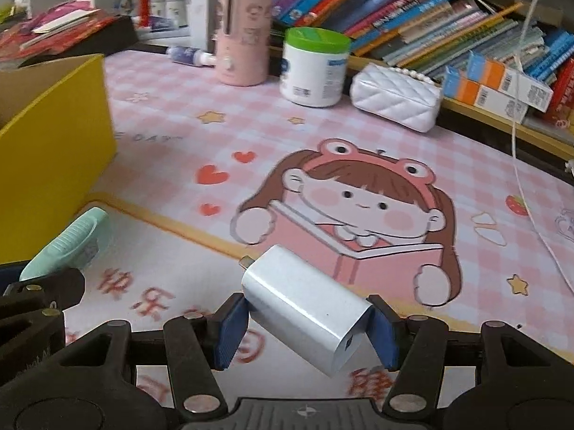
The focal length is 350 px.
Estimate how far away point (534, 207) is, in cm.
39.0
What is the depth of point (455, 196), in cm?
37.9
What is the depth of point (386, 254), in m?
0.301
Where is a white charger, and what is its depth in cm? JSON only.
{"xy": [297, 301], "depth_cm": 12.5}
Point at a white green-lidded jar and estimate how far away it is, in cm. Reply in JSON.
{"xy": [315, 53], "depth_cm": 43.3}
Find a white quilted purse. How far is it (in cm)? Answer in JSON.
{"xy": [401, 95], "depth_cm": 44.4}
